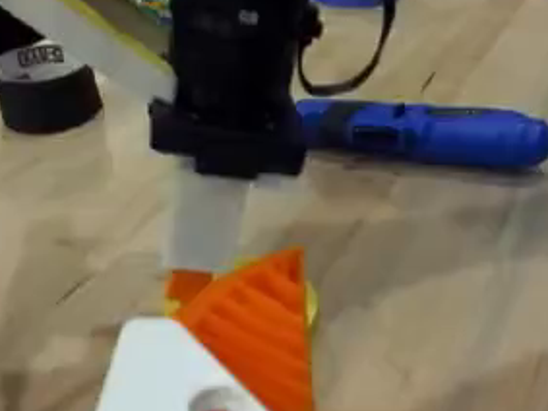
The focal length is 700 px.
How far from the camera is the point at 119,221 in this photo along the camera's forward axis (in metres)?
0.510

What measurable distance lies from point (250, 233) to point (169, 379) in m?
0.351

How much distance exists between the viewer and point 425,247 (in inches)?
18.57

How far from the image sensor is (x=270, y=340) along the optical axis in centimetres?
16.3

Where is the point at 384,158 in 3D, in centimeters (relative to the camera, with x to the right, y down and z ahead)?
(9.0, -3.8, 57.3)

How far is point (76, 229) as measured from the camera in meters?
0.503

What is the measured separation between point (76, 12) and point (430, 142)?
325mm

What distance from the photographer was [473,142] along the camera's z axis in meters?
0.529

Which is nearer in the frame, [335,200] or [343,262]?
[343,262]

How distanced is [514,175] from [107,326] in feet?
1.066

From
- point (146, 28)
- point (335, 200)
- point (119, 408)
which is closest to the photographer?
point (119, 408)

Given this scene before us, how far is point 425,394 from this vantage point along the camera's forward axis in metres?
0.366

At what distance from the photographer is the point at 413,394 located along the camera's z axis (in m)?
0.366

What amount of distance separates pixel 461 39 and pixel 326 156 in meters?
0.296

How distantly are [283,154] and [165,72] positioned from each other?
0.060 meters

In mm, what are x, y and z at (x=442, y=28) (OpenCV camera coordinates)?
(195, -204, 813)

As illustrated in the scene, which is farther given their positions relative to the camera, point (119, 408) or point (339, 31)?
point (339, 31)

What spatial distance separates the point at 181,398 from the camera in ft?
0.450

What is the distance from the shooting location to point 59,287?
0.450 meters

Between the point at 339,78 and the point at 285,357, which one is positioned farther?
the point at 339,78

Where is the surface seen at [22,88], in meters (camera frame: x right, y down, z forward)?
(-0.210, -0.097, 0.605)

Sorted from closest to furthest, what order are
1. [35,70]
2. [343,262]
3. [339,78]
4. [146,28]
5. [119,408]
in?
[119,408], [146,28], [343,262], [35,70], [339,78]
